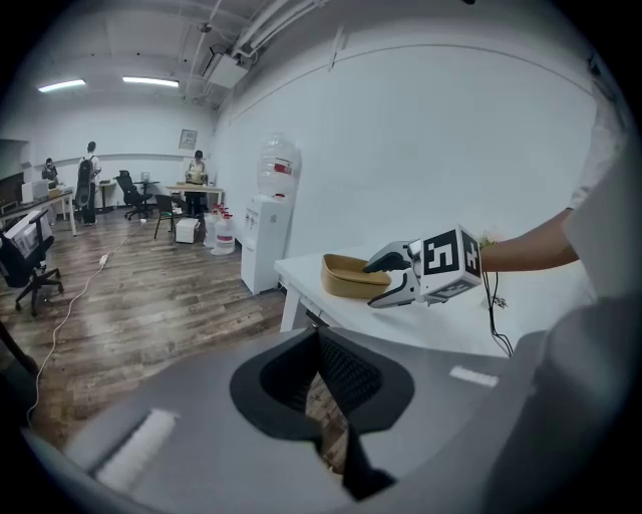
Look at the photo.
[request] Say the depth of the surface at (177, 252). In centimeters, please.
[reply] 154.3 centimeters.
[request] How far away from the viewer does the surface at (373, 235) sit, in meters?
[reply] 0.818 meters.
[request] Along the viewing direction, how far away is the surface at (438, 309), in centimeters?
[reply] 35.4 centimeters.
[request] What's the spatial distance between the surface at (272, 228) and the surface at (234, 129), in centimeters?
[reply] 257.4 centimeters.
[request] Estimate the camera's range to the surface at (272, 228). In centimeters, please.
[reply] 117.2 centimeters.
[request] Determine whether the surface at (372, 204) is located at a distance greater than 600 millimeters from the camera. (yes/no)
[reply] Yes.
